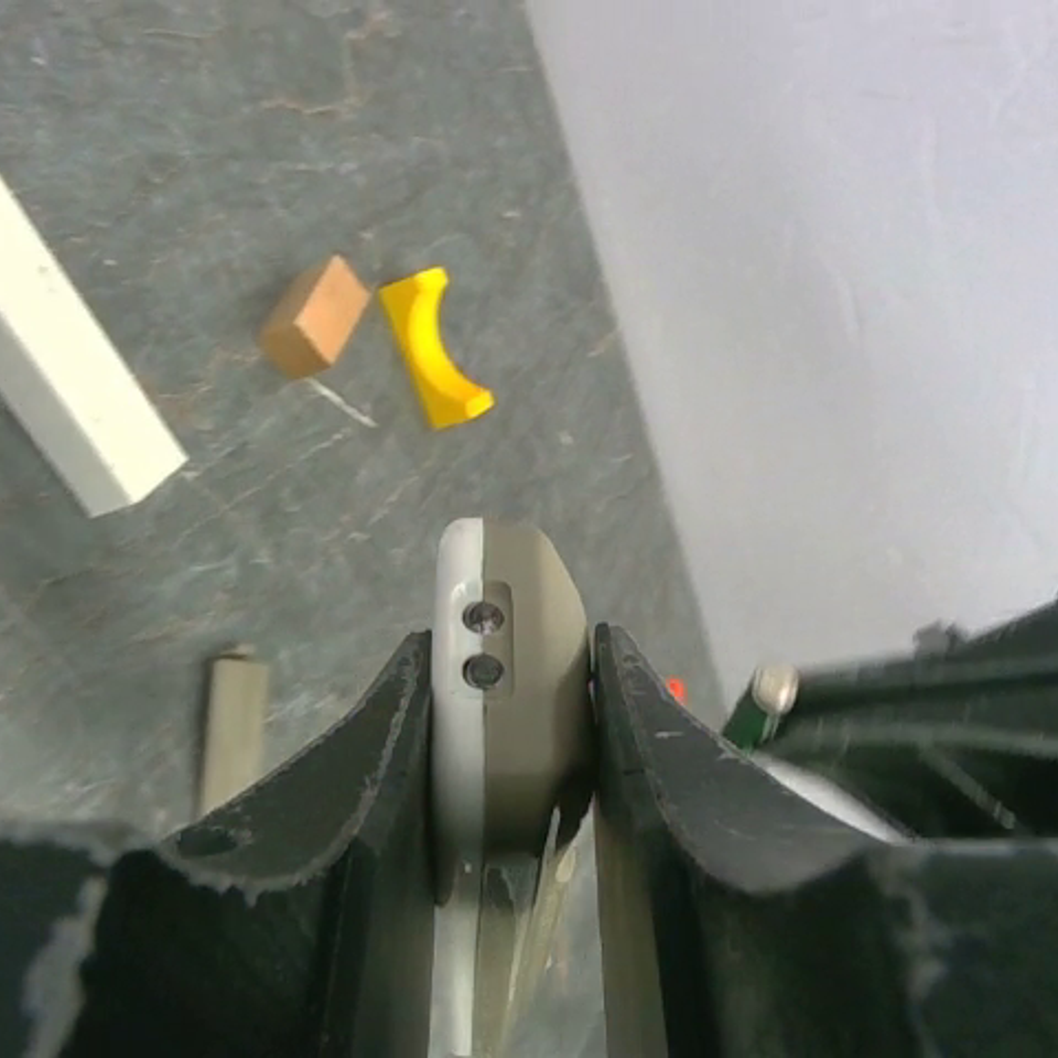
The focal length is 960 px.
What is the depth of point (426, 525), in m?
0.469
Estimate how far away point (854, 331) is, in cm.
70.8
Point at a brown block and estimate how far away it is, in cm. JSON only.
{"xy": [325, 303], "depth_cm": 39.5}
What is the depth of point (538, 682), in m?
0.118
